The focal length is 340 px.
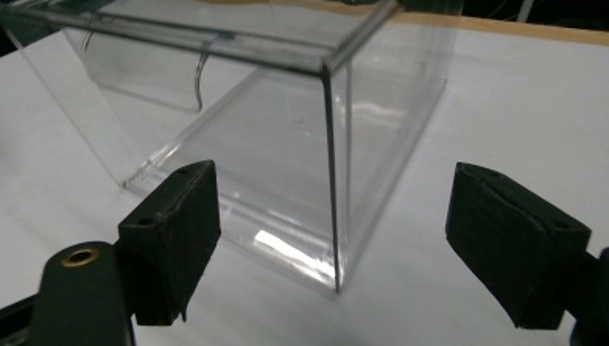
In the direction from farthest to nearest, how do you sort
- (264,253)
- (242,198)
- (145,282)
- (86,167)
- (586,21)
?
1. (586,21)
2. (86,167)
3. (242,198)
4. (264,253)
5. (145,282)

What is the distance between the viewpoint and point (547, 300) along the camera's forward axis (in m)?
0.071

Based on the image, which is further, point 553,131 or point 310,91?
point 553,131

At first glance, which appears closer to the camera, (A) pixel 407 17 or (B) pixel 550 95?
(A) pixel 407 17

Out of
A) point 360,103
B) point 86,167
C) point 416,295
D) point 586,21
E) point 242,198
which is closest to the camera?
point 360,103

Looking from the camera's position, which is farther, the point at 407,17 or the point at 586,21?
the point at 586,21

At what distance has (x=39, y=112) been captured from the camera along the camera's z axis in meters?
0.297

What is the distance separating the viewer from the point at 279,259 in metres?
0.169

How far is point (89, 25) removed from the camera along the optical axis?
0.351 feet

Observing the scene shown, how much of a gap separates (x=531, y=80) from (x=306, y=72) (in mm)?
252

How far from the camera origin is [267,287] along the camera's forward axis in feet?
0.522

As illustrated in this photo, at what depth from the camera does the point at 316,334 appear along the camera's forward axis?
14.2cm

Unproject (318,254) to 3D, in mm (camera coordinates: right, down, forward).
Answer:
(7, 41, 169)

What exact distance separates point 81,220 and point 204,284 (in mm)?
95

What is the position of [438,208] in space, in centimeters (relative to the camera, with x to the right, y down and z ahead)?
(7.2, 1.9, 18.1)

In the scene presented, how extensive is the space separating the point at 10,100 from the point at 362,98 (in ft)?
1.209

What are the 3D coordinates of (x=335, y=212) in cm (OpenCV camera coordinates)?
(1.0, 1.2, 10.7)

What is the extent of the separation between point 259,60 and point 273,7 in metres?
0.235

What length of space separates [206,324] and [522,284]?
0.127 metres

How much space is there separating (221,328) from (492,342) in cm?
11.2

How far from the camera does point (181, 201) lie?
75mm

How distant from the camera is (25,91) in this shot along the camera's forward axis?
12.87 inches

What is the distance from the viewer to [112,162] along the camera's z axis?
199 mm
